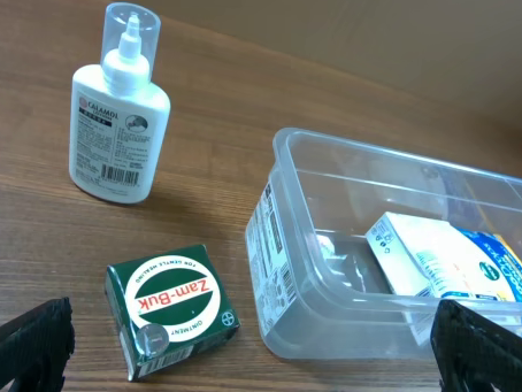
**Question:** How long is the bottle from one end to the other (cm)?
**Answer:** Somewhere around 13.5 cm.

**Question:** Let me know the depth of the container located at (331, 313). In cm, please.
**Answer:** Somewhere near 19.2 cm.

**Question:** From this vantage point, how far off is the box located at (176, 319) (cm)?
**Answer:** Roughly 21.0 cm from the viewpoint.

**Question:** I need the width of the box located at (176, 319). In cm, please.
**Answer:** I'd put it at 6.4 cm.

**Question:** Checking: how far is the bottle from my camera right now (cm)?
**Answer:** It's 22.5 cm away.

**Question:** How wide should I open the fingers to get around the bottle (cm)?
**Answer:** Roughly 6.1 cm.

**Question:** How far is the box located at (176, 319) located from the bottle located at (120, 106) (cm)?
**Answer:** That's roughly 12.9 cm.

